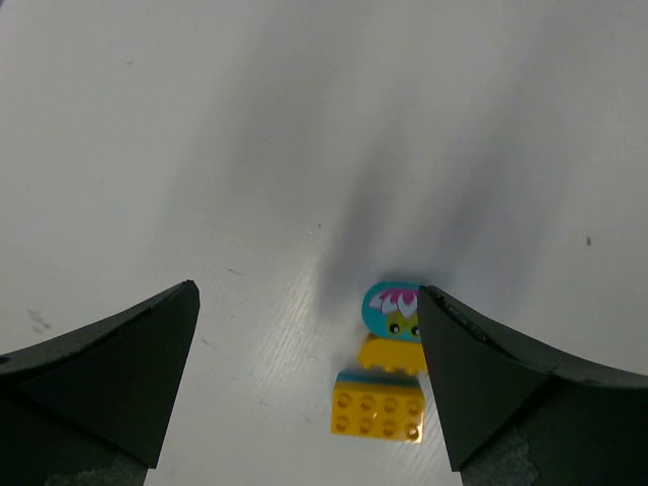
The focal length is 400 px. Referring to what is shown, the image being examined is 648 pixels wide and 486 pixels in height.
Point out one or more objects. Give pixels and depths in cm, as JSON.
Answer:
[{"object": "yellow brick", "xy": [377, 404], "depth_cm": 26.9}]

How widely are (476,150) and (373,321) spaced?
153mm

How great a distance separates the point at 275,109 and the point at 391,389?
23.6cm

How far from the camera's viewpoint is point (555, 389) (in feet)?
0.201

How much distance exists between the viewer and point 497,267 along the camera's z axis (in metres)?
0.298

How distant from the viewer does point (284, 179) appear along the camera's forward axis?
0.324m

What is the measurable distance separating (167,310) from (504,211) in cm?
26.1

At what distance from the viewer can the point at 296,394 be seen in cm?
31.7

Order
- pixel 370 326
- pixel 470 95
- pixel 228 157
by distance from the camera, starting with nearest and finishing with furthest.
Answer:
1. pixel 370 326
2. pixel 470 95
3. pixel 228 157

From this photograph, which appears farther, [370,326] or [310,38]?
[310,38]

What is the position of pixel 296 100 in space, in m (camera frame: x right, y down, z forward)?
(-0.022, -0.119, 0.325)

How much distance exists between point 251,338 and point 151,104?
22.0 centimetres

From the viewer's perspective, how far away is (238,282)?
0.326m

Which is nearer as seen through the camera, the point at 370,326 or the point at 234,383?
the point at 370,326

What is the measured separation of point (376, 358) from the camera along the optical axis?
279mm

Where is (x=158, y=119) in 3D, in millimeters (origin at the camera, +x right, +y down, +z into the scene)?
(-142, -109, 341)

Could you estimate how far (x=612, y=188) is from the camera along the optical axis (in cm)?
28.9

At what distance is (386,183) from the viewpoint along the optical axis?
31.2 centimetres
